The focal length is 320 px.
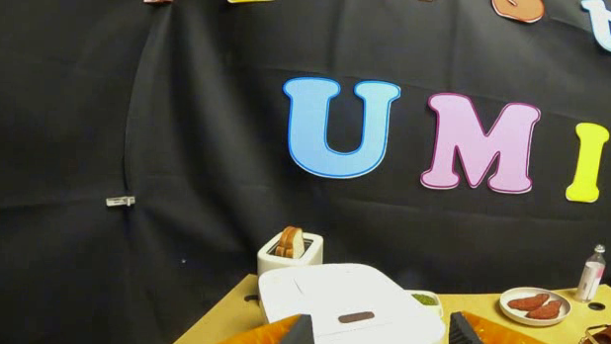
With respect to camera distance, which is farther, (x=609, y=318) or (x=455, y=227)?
(x=455, y=227)

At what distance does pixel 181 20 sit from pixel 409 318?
111.7cm

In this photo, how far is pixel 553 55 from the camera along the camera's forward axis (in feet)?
2.36

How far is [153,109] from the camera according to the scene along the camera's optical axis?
3.032 ft

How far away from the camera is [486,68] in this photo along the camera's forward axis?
77.6 centimetres

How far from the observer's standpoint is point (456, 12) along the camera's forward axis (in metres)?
0.77

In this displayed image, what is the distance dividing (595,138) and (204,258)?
54.33 inches

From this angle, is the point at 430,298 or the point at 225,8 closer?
the point at 430,298

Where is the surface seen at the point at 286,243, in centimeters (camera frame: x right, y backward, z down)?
(-4.9, -70.5, 18.4)

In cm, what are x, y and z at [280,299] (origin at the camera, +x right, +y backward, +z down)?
(-4.7, -44.6, 21.7)

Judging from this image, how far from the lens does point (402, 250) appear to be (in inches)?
34.21

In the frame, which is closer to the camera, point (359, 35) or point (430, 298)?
point (430, 298)

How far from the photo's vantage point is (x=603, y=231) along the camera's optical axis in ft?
2.35

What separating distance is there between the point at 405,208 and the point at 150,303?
932mm

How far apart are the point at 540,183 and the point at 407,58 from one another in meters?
0.60

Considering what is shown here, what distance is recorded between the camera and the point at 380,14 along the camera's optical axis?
0.81m

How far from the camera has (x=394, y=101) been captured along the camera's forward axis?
2.762 feet

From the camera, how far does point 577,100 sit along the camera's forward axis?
0.71m

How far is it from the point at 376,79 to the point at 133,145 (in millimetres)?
784

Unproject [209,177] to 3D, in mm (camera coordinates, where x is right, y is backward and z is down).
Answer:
(-299, -941, 18)

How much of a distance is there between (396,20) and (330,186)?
0.59 m
